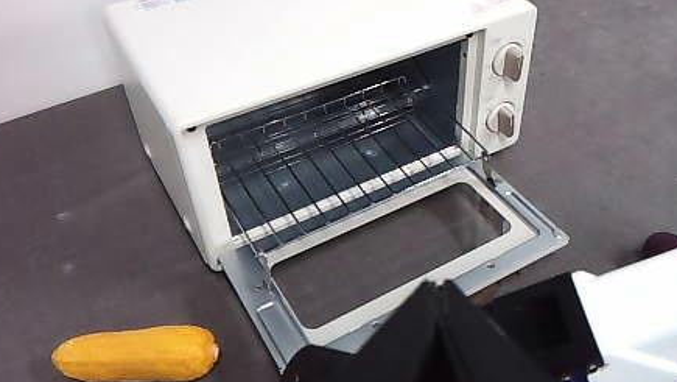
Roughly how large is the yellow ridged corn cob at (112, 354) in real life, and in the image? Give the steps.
Actual size ≈ 13.6 cm
Endpoints: (52, 356), (218, 353)
Size in pixels = √((218 - 52)² + (356 - 353)²) = 166 px
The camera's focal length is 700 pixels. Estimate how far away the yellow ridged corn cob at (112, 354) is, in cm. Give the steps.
Depth = focal length × actual size / size in pixels = 700 × 13.6 / 166 = 57.3 cm
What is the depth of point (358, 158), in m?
0.764
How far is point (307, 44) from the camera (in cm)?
61.4
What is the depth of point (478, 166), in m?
0.750
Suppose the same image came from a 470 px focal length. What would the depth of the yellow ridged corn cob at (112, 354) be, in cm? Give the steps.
Depth = focal length × actual size / size in pixels = 470 × 13.6 / 166 = 38.5 cm
